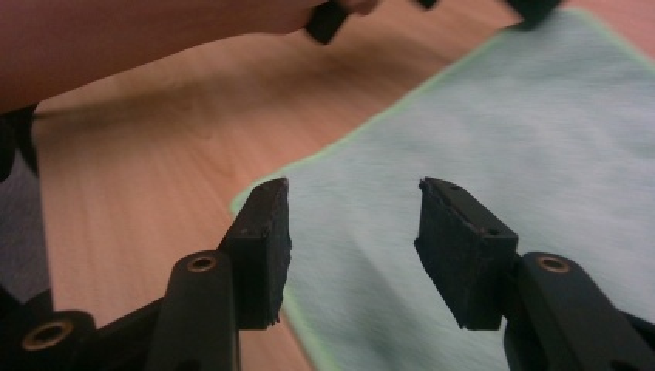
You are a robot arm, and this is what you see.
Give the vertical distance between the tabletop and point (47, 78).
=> 4.3 cm
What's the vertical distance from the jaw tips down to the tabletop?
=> 5.0 cm
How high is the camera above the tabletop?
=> 14.1 cm
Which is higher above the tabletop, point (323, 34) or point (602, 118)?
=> point (323, 34)
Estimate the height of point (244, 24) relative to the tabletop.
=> 4.9 cm
